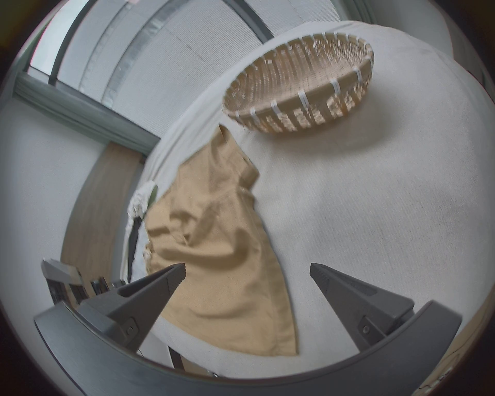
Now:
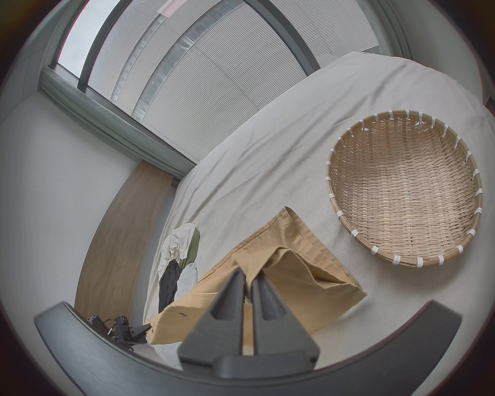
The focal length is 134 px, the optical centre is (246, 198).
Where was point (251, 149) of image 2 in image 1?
[202, 110]
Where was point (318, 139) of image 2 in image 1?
hidden
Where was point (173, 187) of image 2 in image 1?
[141, 163]
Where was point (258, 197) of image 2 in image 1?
[198, 140]
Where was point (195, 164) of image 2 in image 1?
[160, 138]
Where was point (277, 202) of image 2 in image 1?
[209, 137]
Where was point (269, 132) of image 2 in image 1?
[217, 93]
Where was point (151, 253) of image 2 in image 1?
[124, 226]
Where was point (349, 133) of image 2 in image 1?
[253, 67]
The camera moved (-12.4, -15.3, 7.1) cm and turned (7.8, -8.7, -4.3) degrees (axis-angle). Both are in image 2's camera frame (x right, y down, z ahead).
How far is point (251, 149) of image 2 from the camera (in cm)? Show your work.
Match in image 1: (202, 110)
Lens distortion: too large to triangulate
Depth ≈ 60.1 cm
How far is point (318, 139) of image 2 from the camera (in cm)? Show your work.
Match in image 1: hidden, so can't triangulate
Depth ≈ 35.3 cm
